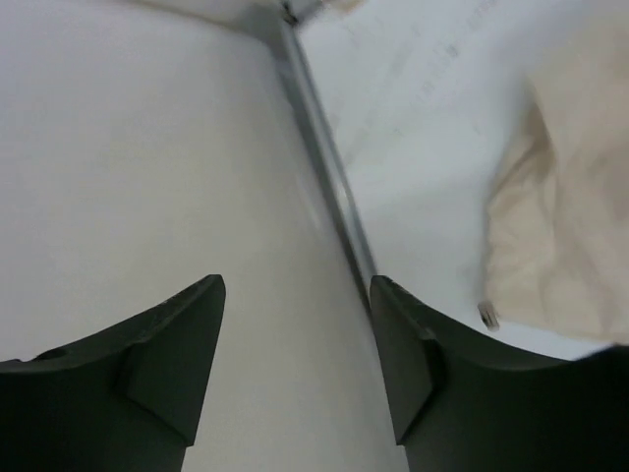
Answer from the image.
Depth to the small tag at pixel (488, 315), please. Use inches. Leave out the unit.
11.7
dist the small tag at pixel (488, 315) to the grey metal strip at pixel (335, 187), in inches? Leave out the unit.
6.8
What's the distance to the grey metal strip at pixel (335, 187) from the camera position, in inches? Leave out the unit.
14.5
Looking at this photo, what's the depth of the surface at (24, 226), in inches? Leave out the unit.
8.2
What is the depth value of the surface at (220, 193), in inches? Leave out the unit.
12.7
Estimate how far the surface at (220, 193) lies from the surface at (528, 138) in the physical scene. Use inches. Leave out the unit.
9.1
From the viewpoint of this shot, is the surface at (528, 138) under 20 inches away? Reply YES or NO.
YES.
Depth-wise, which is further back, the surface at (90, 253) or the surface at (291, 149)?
surface at (291, 149)
